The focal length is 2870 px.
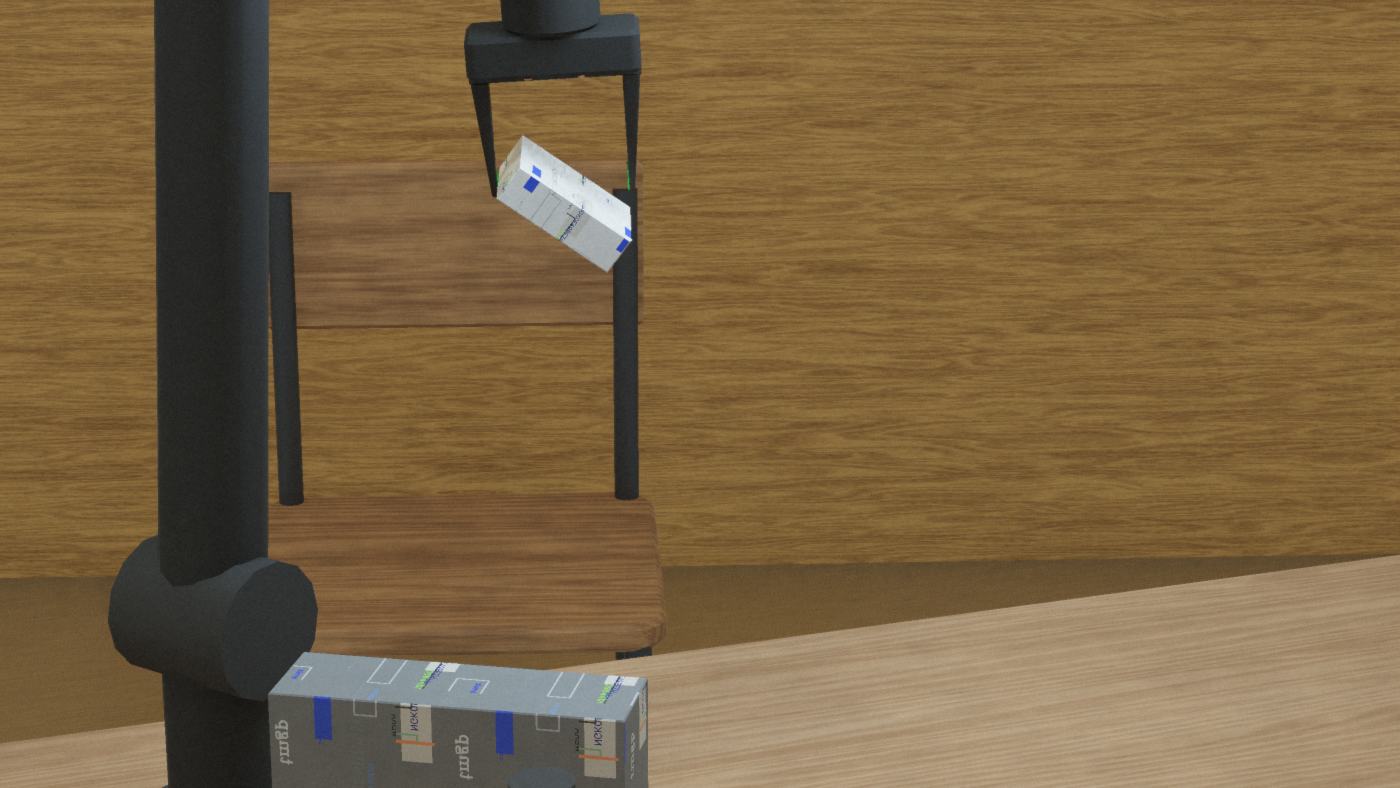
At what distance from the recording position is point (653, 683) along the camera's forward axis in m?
1.970

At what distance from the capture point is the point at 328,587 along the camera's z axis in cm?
299.6

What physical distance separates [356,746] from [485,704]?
0.244 ft

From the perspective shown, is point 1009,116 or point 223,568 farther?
point 1009,116

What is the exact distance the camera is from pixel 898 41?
415.2cm

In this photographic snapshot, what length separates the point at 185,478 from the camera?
161.4 cm

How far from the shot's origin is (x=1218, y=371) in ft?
14.194

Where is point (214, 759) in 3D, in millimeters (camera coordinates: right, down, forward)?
(-280, 211, 1657)

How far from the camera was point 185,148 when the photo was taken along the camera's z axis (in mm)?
1569

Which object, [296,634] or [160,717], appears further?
[160,717]

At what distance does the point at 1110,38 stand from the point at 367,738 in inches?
112.20

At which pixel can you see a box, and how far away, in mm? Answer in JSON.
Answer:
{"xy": [564, 204], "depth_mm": 1843}

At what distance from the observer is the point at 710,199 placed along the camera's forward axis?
420.5 centimetres

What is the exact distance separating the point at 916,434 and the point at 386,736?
286.2 cm

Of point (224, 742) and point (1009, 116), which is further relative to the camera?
point (1009, 116)

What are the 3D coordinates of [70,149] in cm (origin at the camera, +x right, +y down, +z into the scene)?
(-90.6, -35.2, 413.2)

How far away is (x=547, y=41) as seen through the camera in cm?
181.6

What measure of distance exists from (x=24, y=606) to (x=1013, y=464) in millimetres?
1486
